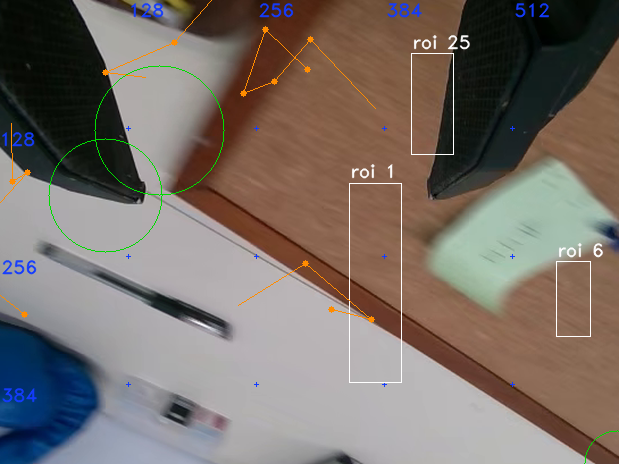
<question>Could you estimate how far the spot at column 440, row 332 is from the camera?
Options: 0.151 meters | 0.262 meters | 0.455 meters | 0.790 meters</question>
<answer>0.262 meters</answer>
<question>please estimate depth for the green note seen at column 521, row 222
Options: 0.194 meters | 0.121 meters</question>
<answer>0.194 meters</answer>
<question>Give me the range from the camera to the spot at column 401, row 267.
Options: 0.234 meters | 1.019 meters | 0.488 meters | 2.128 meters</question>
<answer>0.234 meters</answer>
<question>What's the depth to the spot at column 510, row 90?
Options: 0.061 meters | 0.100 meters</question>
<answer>0.061 meters</answer>
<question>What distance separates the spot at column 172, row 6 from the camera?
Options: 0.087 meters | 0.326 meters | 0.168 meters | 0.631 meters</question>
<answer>0.168 meters</answer>
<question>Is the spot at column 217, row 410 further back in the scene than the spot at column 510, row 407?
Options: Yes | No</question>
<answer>Yes</answer>
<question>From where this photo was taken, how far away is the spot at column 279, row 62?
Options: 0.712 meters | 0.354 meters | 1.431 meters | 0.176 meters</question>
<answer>0.176 meters</answer>
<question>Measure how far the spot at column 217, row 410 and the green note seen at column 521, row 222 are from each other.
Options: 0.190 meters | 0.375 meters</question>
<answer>0.375 meters</answer>
